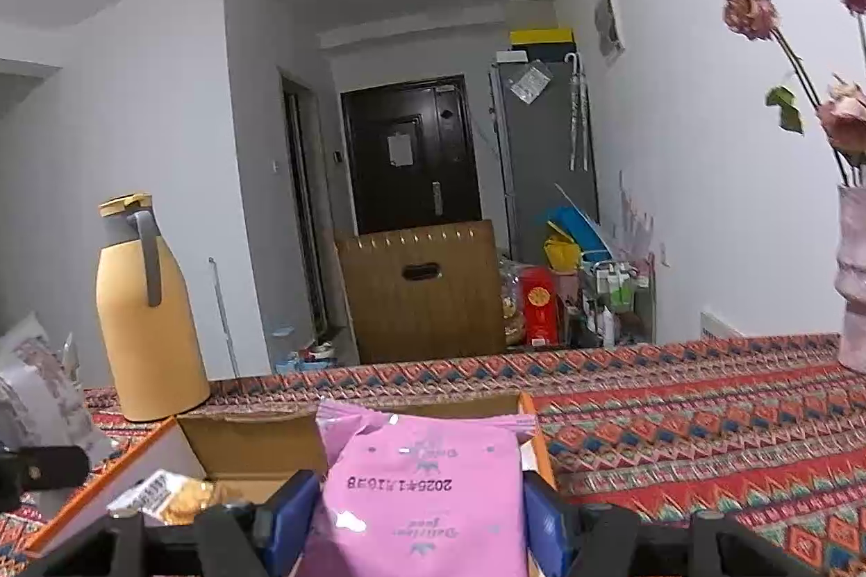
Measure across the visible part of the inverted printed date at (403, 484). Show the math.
Physical span ≈ 2.6 cm
Edges: (346, 483), (451, 486)
Span in pixels = √((451 - 346)² + (486 - 483)²) = 105 px
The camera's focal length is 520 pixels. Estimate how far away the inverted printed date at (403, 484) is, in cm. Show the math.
Depth = focal length × physical span / span in pixels = 520 × 2.6 / 105 = 12.9 cm
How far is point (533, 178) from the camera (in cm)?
286.9
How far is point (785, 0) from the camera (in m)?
0.620
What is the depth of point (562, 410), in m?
0.534
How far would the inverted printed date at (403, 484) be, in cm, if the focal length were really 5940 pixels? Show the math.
Depth = focal length × physical span / span in pixels = 5940 × 2.6 / 105 = 147.1 cm
